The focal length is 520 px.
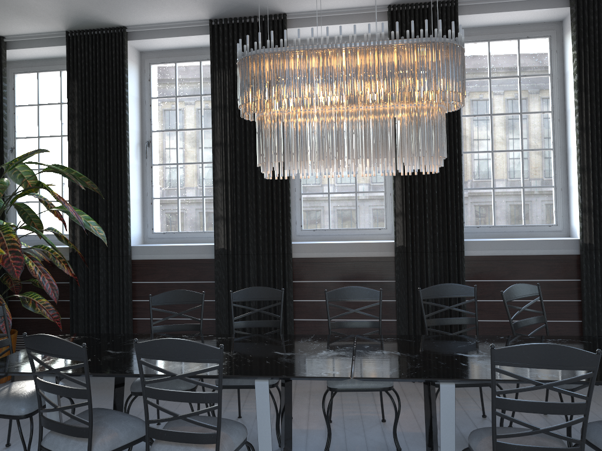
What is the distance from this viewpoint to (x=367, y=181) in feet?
16.5

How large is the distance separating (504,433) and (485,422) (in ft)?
4.74

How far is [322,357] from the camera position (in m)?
2.82

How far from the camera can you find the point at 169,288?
493cm

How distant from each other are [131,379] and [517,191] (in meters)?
3.96

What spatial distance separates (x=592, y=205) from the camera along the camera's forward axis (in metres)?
4.33

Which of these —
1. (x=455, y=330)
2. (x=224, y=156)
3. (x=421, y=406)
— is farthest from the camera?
(x=224, y=156)

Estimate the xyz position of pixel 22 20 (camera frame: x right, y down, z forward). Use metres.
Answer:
(-2.55, -1.68, 4.76)

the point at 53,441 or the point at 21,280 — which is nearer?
the point at 53,441

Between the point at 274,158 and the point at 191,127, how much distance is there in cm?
272

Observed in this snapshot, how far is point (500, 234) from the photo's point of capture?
484 cm

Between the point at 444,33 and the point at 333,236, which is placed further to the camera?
the point at 333,236

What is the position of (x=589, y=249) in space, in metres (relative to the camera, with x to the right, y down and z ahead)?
(2.41, 0.37, 4.36)

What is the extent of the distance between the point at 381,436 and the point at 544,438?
54.1 inches

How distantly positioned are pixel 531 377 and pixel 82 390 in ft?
6.72

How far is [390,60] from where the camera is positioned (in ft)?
8.83

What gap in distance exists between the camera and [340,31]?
2717 millimetres

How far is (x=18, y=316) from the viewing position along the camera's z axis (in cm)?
516

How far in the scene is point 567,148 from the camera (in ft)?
15.5

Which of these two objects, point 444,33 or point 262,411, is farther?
point 444,33

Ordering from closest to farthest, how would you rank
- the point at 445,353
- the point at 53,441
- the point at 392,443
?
the point at 53,441, the point at 445,353, the point at 392,443

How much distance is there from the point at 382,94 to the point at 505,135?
264 cm

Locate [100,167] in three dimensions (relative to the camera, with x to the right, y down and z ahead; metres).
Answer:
(-1.91, -0.35, 4.96)
